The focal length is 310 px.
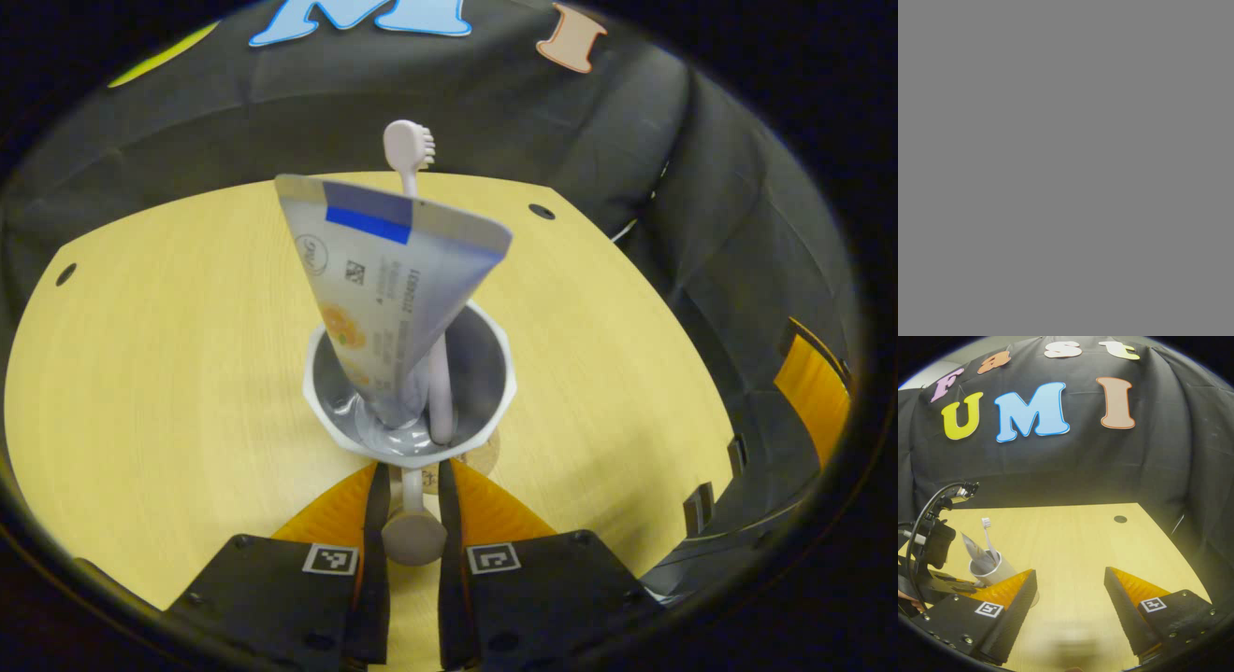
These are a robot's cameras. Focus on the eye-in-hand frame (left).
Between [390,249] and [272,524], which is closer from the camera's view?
[390,249]

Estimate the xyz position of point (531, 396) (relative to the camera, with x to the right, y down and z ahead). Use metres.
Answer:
(0.083, 0.068, 0.287)

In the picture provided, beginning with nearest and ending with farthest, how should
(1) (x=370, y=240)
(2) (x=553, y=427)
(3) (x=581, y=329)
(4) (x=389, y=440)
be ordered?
(1) (x=370, y=240) → (4) (x=389, y=440) → (2) (x=553, y=427) → (3) (x=581, y=329)

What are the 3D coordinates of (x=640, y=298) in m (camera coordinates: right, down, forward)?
(0.351, -0.079, 0.466)

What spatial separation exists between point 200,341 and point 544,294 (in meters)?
0.416

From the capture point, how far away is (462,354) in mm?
158

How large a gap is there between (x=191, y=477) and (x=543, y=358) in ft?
1.225

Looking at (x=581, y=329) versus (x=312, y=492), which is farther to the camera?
(x=581, y=329)

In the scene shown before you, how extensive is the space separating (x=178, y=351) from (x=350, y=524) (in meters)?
0.278

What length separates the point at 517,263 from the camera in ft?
1.358

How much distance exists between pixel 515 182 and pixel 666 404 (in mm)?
622

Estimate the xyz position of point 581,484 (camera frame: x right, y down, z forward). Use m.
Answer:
(0.136, 0.163, 0.241)

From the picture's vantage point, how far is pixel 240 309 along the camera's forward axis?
0.260 meters

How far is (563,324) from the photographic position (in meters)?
0.363

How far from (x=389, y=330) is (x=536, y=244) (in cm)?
45.3

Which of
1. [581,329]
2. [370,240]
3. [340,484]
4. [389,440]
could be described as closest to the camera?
[370,240]

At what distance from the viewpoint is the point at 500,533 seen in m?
0.079

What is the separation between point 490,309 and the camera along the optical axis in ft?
1.131

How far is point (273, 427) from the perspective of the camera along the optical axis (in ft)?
0.677

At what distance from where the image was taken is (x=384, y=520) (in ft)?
0.310

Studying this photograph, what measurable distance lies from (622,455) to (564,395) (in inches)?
4.37

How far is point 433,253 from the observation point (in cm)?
6.0

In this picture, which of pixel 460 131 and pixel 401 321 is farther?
pixel 460 131
